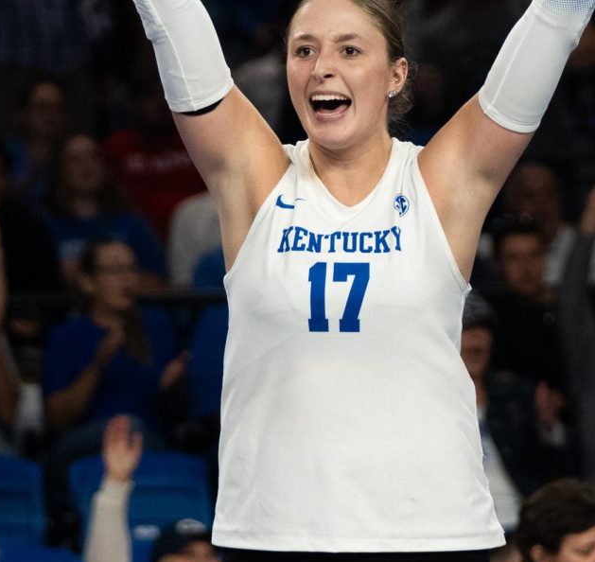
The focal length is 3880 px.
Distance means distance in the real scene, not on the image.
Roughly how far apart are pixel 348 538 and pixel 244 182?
666 millimetres

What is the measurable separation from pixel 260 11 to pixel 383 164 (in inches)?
477

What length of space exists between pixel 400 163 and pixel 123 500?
5669 mm

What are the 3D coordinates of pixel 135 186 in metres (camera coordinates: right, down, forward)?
(-0.66, -0.38, 15.73)

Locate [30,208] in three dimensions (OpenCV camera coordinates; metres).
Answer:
(-0.98, -0.27, 14.33)

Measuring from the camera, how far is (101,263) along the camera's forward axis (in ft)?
42.8

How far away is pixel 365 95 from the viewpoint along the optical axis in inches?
232

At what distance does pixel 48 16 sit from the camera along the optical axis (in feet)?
57.3

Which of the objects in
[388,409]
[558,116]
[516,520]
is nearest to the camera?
[388,409]

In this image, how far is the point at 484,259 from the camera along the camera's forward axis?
574 inches

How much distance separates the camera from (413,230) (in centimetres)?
577

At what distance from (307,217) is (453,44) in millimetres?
11182

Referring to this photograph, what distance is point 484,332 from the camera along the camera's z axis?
41.5 ft

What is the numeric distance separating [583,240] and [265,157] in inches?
301

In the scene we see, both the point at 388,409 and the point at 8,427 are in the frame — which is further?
the point at 8,427

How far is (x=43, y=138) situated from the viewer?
15.6 m

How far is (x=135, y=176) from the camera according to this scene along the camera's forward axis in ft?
51.7

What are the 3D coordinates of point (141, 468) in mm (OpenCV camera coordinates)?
(-501, 602, 12467)

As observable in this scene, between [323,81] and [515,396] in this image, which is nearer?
[323,81]

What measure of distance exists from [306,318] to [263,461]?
8.5 inches

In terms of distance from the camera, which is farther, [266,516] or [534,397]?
[534,397]

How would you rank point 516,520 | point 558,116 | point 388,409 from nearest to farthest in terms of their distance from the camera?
1. point 388,409
2. point 516,520
3. point 558,116

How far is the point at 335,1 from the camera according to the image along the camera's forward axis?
596cm
